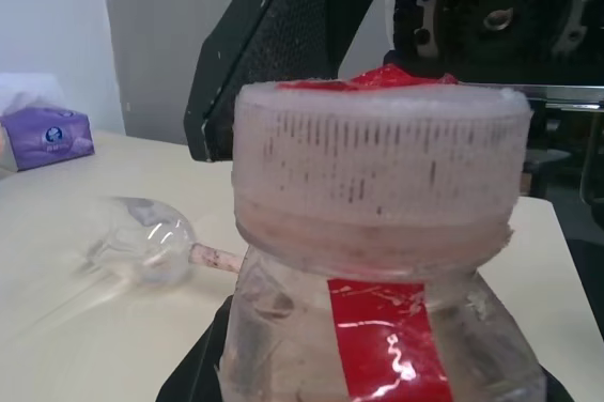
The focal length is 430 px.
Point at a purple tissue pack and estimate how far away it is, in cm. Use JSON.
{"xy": [43, 136], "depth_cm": 60.5}
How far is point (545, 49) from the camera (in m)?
0.108
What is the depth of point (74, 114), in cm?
64.3
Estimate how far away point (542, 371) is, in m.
0.067
